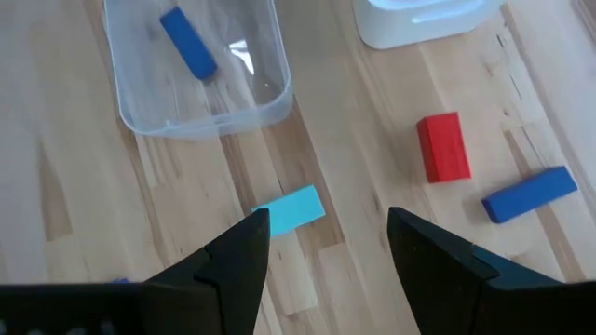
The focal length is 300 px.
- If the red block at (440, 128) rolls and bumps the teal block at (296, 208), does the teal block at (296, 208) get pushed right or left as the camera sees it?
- left
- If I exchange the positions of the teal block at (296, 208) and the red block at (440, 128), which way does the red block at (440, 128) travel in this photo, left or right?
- left
